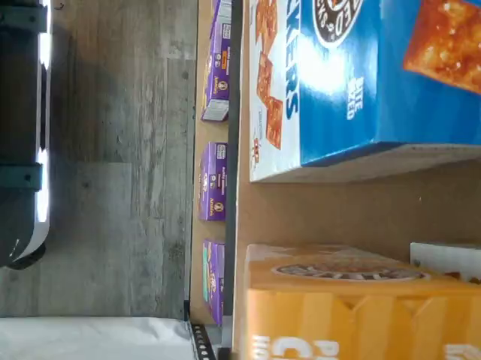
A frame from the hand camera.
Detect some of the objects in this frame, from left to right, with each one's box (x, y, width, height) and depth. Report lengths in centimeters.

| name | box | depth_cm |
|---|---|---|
| white cloth | [0, 318, 195, 42] | 94.1 |
| purple box | [198, 142, 29, 78] | 78.8 |
| purple box | [201, 16, 30, 106] | 79.9 |
| purple box | [203, 239, 22, 87] | 81.3 |
| blue cracker box | [249, 0, 232, 182] | 16.2 |
| white box | [410, 242, 71, 42] | 29.0 |

